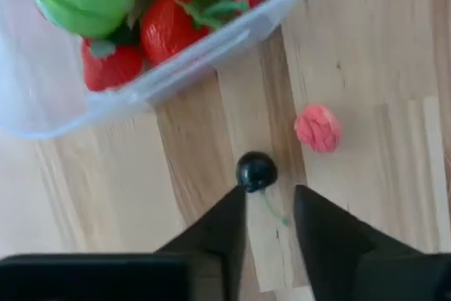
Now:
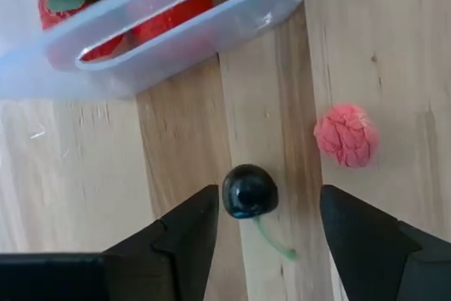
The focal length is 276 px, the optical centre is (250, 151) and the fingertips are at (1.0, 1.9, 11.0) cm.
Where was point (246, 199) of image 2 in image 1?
[253, 178]
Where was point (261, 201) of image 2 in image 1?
[264, 178]
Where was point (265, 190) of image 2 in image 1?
[267, 169]
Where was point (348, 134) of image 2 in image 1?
[318, 129]
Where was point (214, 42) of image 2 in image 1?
[213, 64]
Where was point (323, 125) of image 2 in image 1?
[300, 122]
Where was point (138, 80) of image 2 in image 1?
[156, 98]
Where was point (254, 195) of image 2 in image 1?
[259, 174]
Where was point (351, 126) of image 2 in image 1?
[320, 122]
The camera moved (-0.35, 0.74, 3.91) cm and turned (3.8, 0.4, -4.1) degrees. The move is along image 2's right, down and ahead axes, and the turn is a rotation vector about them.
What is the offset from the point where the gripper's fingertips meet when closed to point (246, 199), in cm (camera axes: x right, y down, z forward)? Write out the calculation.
Match in image 1: (253, 178)
Lens distortion: small
With the camera's turn undone = (253, 178) rotated by (-3.8, -0.4, 4.1) degrees = (248, 197)
Parallax in x = 248 - 246 = 2 px, too small to triangulate
Depth: about 12.3 cm
Right of the camera = (x - centre x) * depth / focal length = (246 - 250) * 12.3 / 276 = -0.2 cm
Down from the camera = (y - centre y) * depth / focal length = (199 - 151) * 12.3 / 276 = 2.1 cm
From the fingertips = (right, down, depth) - fingertips = (-0.2, 2.1, 12.3) - (1.0, 1.9, 11.0) = (-1.2, 0.2, 1.3) cm
Between the fingers? maybe
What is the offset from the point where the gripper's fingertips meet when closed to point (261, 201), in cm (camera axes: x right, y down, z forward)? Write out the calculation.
Match in image 1: (264, 178)
Lens distortion: small
With the camera's turn undone = (264, 178) rotated by (-3.8, -0.4, 4.1) degrees = (260, 197)
Parallax in y = 197 - 201 = -4 px, too small to triangulate
Depth: about 12.5 cm
Right of the camera = (x - centre x) * depth / focal length = (261 - 250) * 12.5 / 276 = 0.5 cm
Down from the camera = (y - centre y) * depth / focal length = (201 - 151) * 12.5 / 276 = 2.3 cm
From the fingertips = (right, down, depth) - fingertips = (0.5, 2.3, 12.5) - (1.0, 1.9, 11.0) = (-0.5, 0.4, 1.5) cm
Between the fingers? maybe
